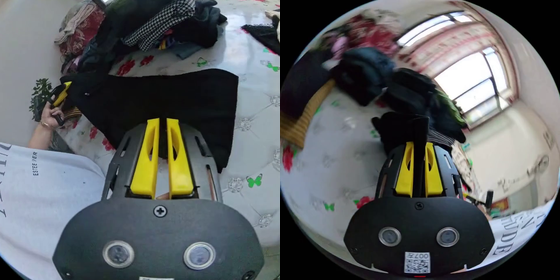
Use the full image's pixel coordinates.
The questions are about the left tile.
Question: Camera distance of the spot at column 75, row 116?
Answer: I'd estimate 95.3 centimeters.

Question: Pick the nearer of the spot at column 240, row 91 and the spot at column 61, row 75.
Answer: The spot at column 240, row 91.

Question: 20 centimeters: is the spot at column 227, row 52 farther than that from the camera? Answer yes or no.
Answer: yes

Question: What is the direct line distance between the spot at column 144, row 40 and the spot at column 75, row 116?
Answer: It's about 85.9 centimeters.

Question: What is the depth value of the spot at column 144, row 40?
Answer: Looks like 41.8 centimeters.

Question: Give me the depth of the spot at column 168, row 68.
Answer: Estimated at 45.2 centimeters.

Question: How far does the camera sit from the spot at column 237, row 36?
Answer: Around 24.7 centimeters.

